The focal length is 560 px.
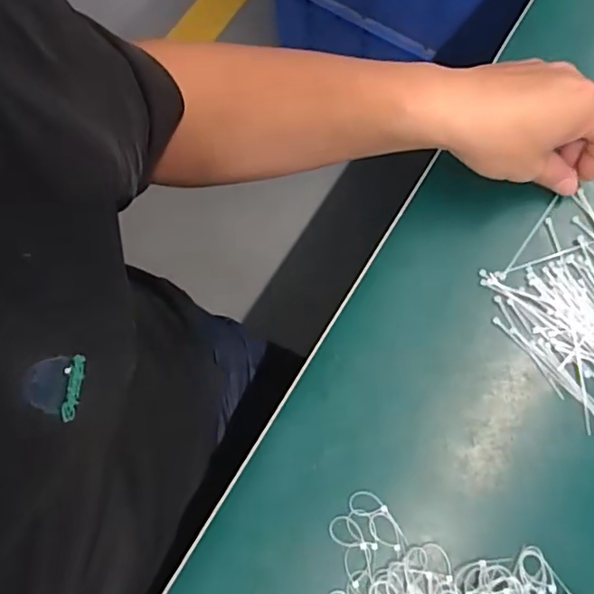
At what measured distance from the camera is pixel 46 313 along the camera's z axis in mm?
236

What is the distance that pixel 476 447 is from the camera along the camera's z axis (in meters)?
0.35

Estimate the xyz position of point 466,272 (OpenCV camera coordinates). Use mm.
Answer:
(117, -17, 378)

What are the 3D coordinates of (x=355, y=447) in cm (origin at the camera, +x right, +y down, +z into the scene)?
(3.8, 9.4, 35.2)

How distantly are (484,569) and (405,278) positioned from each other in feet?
0.60

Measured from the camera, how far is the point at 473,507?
33.8 centimetres

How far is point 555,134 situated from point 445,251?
0.338 feet

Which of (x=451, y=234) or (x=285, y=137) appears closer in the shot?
(x=285, y=137)

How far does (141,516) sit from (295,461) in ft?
0.34

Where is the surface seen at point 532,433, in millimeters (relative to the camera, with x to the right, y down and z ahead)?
(149, 86, 348)

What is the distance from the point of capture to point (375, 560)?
332 mm

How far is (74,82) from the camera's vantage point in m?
0.23

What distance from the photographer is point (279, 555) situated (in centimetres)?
33.9

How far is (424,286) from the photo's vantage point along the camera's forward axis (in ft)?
1.24

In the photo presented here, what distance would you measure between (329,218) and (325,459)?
778 millimetres

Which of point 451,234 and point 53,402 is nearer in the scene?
point 53,402

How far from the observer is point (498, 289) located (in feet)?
1.22

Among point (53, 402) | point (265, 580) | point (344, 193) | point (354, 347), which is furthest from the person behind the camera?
point (344, 193)

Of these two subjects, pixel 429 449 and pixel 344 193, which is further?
pixel 344 193

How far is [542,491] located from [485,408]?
5.8 cm

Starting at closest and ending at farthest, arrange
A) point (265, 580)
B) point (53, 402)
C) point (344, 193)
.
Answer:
point (53, 402), point (265, 580), point (344, 193)

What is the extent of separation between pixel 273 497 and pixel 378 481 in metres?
0.06

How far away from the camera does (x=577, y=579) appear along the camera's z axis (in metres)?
0.32
